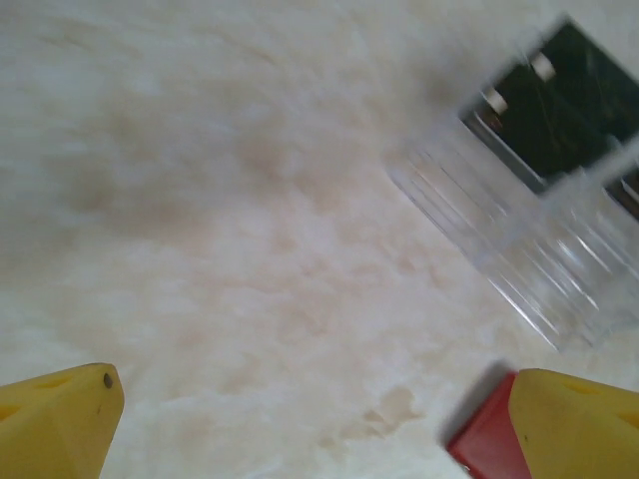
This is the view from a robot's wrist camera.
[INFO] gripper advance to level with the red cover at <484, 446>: 4.5 inches
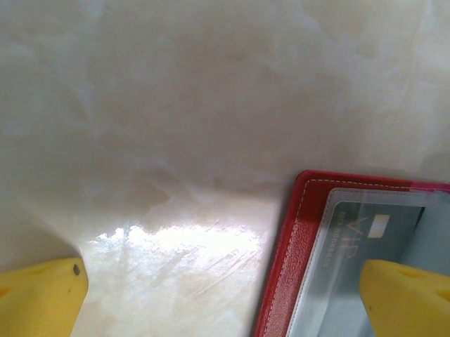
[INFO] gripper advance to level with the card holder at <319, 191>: 0.9 inches
